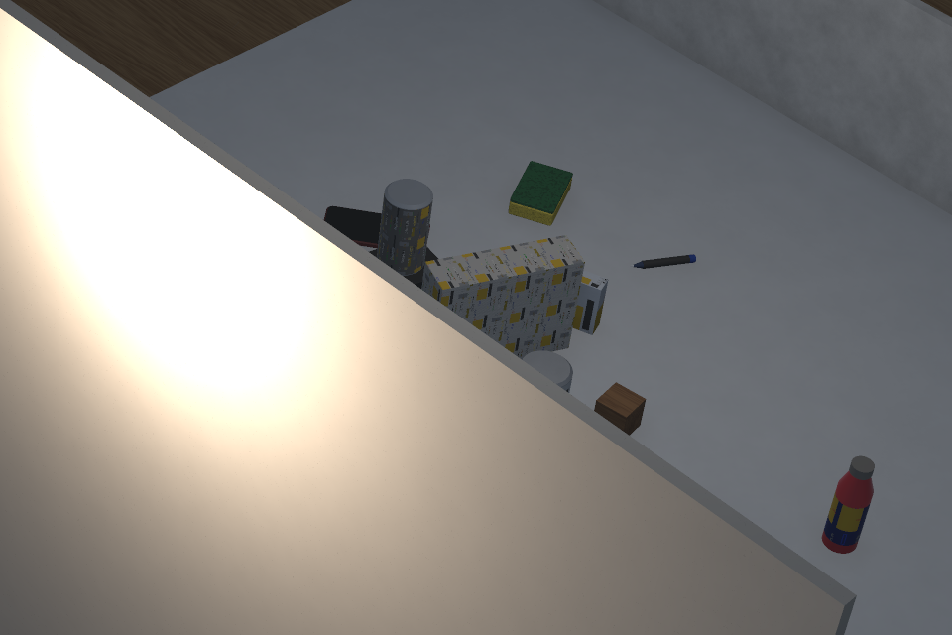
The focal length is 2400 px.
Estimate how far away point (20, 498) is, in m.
3.34
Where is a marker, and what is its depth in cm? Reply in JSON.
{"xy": [665, 261], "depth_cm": 349.1}
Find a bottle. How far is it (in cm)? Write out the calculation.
Pixel: (849, 507)
Endpoints: (833, 499), (868, 509)
Size in pixels = sqrt((868 - 833)^2 + (509 - 499)^2) = 36 px
Physical size ≈ 4.6 cm
Depth = focal length * physical size / size in pixels = 2400 * 4.6 / 36 = 306.7 cm
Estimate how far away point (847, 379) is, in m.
3.36
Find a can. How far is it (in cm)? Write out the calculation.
Pixel: (405, 225)
Endpoints: (381, 224), (428, 229)
Size in pixels = sqrt((428 - 381)^2 + (229 - 224)^2) = 47 px
Physical size ≈ 6.4 cm
Depth = focal length * physical size / size in pixels = 2400 * 6.4 / 47 = 326.8 cm
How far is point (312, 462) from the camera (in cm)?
278.8
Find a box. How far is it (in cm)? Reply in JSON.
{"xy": [513, 292], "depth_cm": 321.5}
